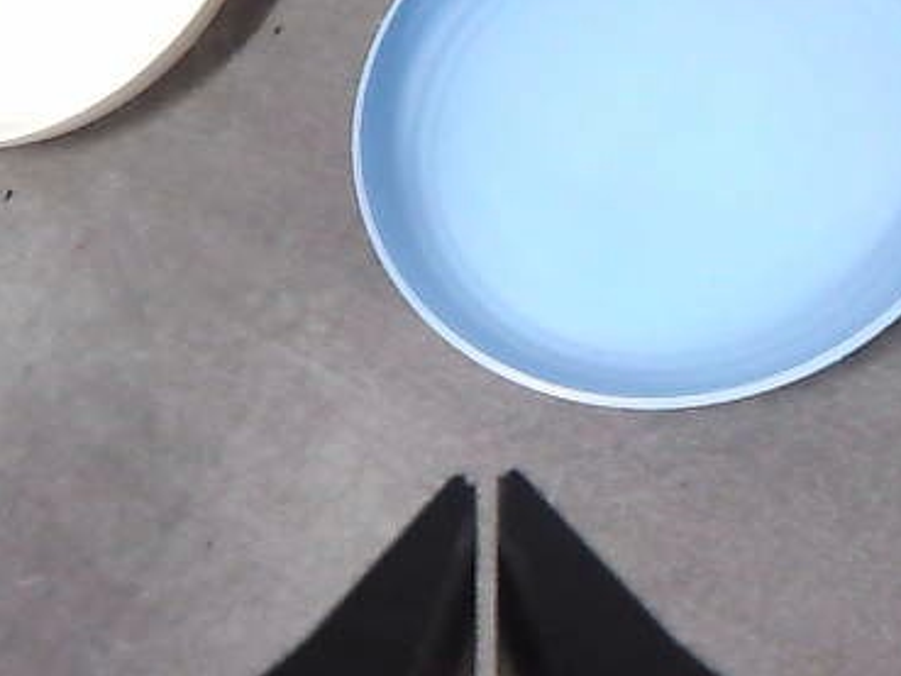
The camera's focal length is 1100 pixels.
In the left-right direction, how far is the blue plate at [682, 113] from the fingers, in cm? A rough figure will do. Looks like 7cm right.
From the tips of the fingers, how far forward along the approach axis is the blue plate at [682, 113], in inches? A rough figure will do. Estimated 10in.
